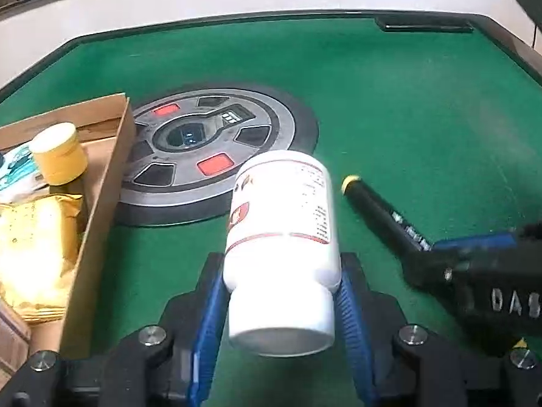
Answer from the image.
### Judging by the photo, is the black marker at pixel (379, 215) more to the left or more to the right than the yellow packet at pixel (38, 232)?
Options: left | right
right

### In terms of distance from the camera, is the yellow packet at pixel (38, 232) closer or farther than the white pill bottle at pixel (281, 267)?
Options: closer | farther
farther

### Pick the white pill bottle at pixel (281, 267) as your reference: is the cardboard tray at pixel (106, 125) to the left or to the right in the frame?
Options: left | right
left

